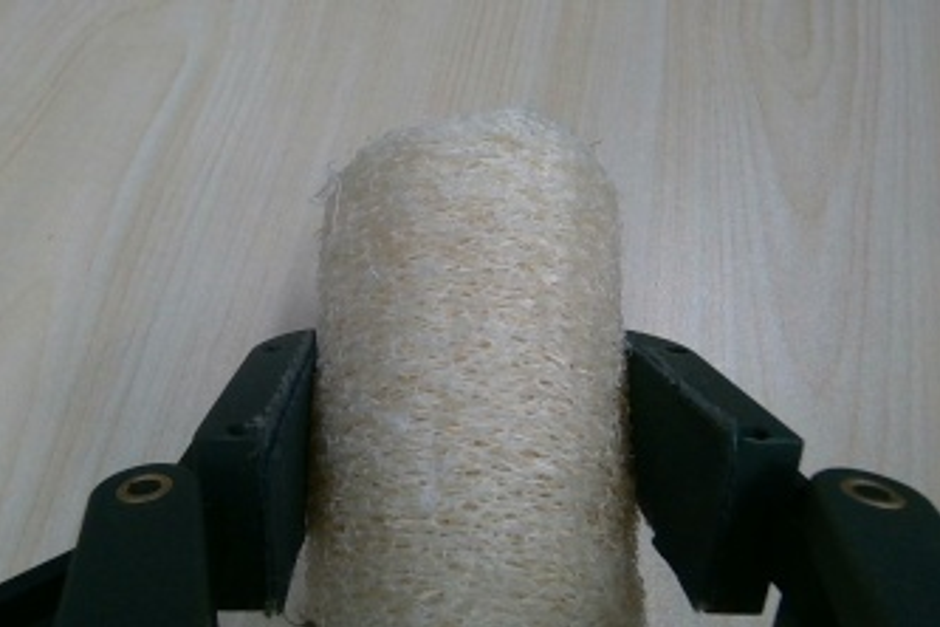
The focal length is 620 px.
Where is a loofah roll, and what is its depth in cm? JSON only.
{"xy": [475, 583], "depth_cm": 5.9}
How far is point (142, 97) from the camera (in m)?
0.156
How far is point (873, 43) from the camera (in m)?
0.165
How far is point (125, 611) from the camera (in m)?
0.050
